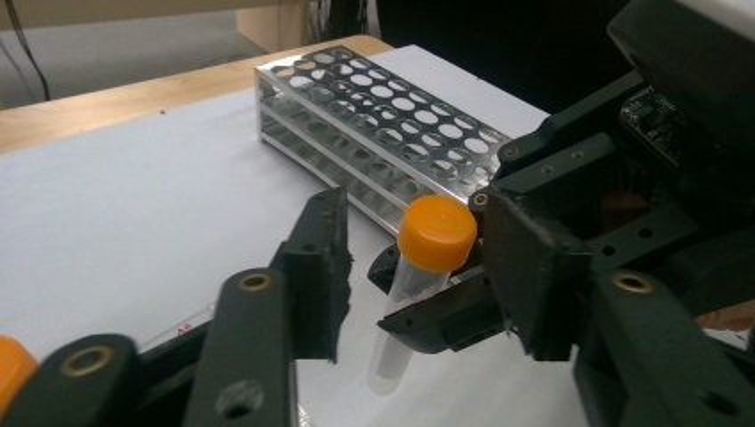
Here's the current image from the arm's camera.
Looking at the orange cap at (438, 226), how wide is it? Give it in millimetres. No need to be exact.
19 millimeters

